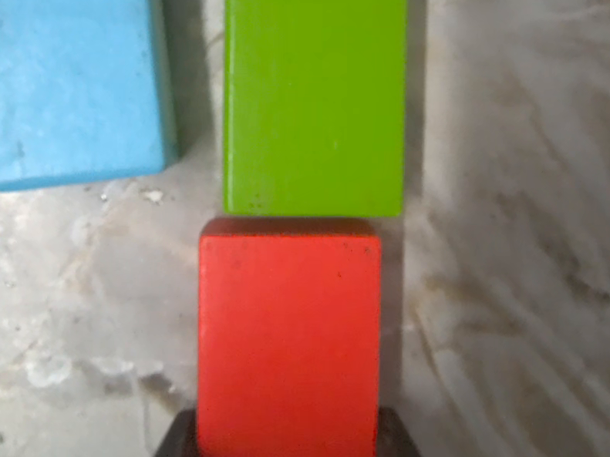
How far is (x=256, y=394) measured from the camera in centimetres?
8.8

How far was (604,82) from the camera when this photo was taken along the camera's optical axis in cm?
9.9

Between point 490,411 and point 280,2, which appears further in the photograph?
point 490,411

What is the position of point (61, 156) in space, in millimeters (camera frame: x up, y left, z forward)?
(11, 38, 79)

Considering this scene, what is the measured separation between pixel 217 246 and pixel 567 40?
75mm

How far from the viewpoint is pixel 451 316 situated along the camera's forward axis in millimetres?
104

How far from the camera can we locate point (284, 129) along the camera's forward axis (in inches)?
3.19

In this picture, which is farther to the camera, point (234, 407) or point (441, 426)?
point (441, 426)

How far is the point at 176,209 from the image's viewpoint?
0.096 m

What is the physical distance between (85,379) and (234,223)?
0.040 m

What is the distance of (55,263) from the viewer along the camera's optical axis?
0.096 metres

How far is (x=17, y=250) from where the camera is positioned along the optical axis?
0.095 metres

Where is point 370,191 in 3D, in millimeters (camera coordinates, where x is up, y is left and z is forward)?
(6, -10, 84)

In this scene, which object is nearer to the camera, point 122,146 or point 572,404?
point 122,146

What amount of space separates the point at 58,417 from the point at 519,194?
0.095m

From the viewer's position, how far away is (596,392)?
0.360 ft

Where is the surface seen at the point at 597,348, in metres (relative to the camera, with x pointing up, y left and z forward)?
(-0.021, -0.057, 0.108)

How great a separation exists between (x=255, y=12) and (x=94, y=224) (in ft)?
0.155

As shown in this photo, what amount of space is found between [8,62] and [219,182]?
0.129 feet

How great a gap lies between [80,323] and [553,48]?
0.332 ft

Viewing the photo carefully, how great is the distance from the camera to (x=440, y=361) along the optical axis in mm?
106
